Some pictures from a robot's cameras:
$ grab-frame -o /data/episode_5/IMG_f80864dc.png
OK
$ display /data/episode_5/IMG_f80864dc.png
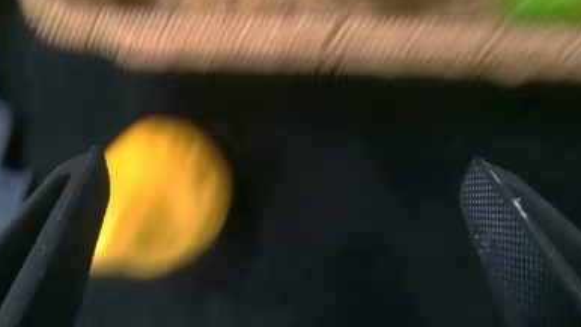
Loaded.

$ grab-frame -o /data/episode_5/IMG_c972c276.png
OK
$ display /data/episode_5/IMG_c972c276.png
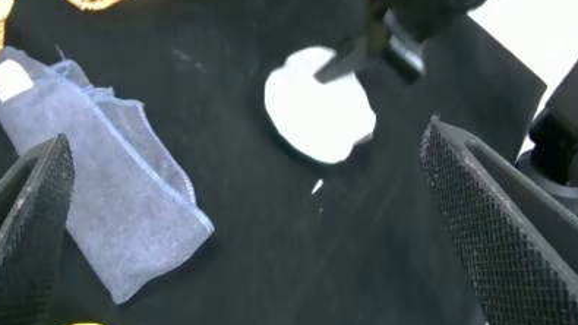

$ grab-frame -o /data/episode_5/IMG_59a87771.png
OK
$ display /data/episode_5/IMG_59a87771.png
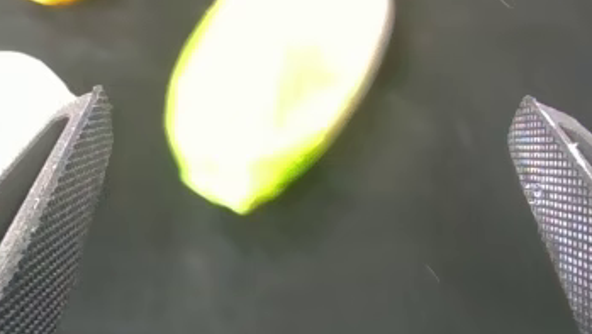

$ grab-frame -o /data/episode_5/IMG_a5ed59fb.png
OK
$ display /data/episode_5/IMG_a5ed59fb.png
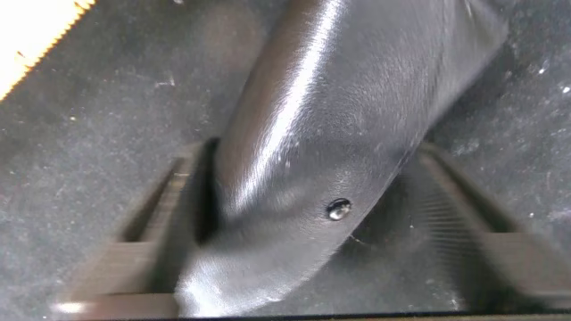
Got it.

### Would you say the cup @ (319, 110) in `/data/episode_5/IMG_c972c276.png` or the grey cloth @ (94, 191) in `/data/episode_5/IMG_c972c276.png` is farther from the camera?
cup

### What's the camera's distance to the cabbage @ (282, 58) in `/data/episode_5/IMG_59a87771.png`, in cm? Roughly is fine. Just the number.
27

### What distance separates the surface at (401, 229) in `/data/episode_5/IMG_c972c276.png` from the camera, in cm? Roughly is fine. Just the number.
49

